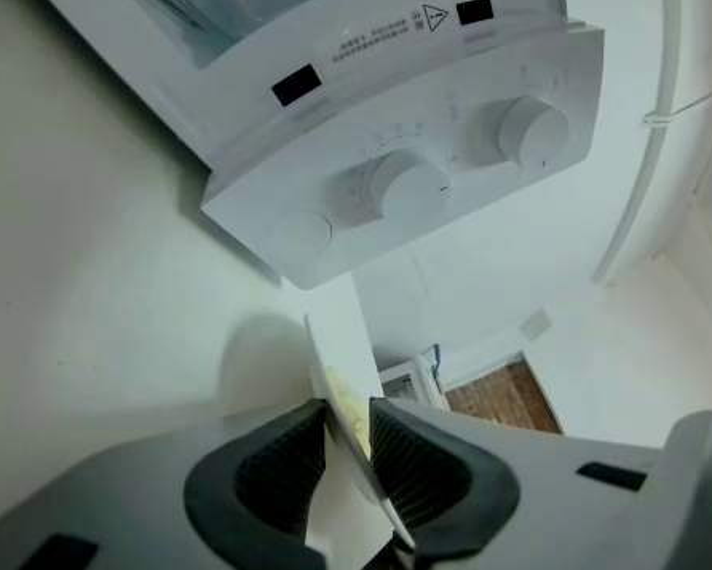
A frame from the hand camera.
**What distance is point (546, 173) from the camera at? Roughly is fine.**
13 centimeters.

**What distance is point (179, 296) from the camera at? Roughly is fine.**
10 centimeters.

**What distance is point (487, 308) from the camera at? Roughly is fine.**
129 centimeters.

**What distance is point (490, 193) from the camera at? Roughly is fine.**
14 centimeters.

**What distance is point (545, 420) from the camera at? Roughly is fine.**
136 centimeters.

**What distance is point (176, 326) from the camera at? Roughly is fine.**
9 centimeters.

